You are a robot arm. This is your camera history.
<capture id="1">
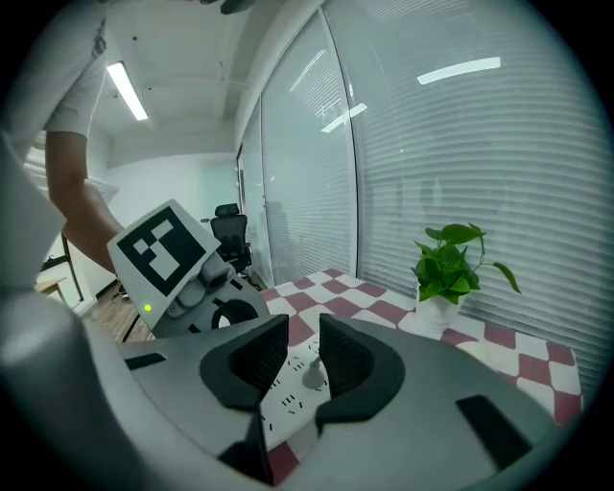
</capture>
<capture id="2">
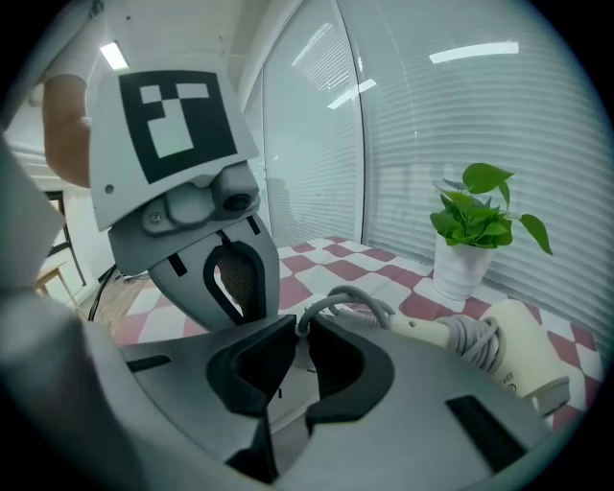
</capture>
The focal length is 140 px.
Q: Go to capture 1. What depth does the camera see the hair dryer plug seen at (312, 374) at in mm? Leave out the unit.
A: 152
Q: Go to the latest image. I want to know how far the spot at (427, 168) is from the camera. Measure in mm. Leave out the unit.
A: 284
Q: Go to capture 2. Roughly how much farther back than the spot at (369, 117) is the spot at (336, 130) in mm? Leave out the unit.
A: 123
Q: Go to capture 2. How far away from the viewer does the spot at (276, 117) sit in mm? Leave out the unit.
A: 873
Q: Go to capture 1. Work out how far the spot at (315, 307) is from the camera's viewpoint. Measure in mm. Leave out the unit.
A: 355
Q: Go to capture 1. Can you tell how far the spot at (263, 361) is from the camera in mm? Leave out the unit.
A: 69
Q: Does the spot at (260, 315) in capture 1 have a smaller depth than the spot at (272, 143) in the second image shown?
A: yes
